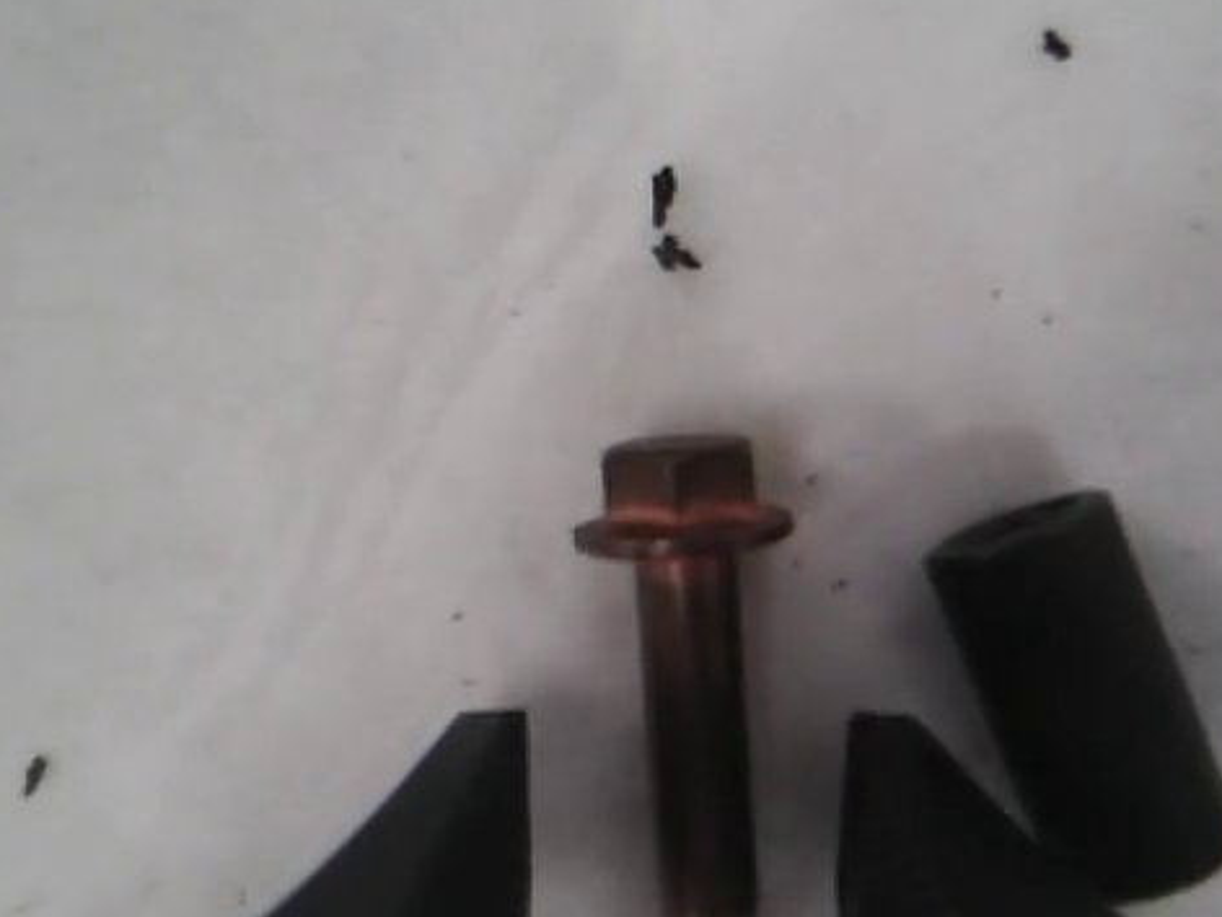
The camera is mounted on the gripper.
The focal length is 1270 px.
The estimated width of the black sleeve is 0.018 metres.
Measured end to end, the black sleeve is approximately 0.036 metres.
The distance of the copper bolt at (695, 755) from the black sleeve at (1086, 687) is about 0.035 metres.
